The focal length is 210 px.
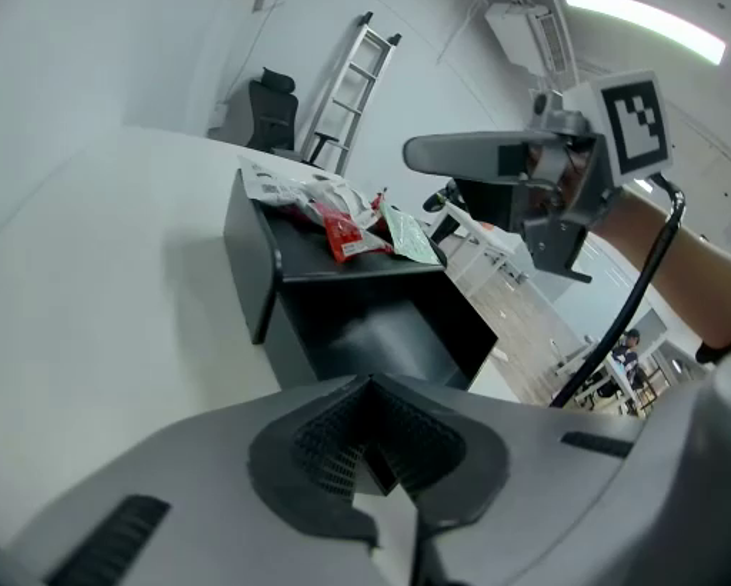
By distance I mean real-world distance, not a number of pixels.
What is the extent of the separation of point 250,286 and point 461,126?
357.6cm

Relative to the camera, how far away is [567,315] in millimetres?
3925

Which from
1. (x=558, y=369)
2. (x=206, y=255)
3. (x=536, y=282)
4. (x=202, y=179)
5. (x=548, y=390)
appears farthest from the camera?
(x=536, y=282)

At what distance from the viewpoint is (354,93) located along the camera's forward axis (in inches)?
64.80

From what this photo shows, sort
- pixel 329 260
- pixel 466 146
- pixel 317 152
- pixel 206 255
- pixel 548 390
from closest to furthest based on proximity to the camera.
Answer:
pixel 466 146 → pixel 329 260 → pixel 206 255 → pixel 317 152 → pixel 548 390

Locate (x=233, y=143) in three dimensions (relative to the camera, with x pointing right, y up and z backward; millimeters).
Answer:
(-1208, 1316, -1496)

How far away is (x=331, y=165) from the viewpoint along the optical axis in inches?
84.62

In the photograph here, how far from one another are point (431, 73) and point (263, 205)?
302.2 cm

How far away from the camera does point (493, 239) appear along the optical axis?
1770 mm

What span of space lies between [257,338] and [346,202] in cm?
15.6

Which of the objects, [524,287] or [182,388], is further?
[524,287]

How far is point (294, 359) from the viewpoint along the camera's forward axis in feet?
0.41

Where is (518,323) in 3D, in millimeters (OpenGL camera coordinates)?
(2445, -540, -3022)

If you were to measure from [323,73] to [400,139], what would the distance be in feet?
3.95

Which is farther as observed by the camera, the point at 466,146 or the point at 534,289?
the point at 534,289

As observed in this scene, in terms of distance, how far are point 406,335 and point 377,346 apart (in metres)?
0.05

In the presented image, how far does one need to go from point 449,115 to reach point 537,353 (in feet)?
12.01

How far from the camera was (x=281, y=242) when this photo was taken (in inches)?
5.75

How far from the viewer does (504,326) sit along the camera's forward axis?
8.734 ft

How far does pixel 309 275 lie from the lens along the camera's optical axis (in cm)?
14.0

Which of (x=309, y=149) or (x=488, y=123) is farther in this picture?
(x=488, y=123)

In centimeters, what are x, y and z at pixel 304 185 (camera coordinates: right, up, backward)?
(-6.9, 12.1, -22.0)

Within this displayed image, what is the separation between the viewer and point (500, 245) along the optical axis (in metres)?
1.79
